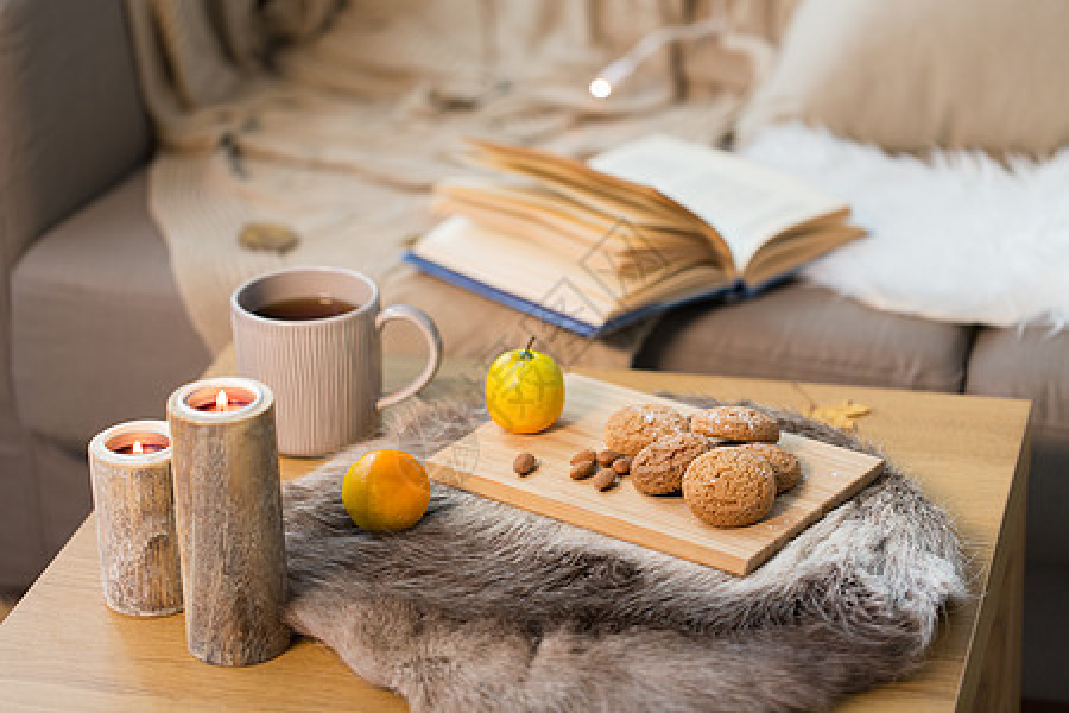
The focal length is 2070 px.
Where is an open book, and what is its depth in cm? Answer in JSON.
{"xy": [625, 231], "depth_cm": 132.5}
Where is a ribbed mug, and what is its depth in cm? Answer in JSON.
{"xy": [321, 352], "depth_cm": 113.3}
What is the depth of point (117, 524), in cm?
101.1
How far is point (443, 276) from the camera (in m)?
1.41
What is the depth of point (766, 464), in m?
1.04
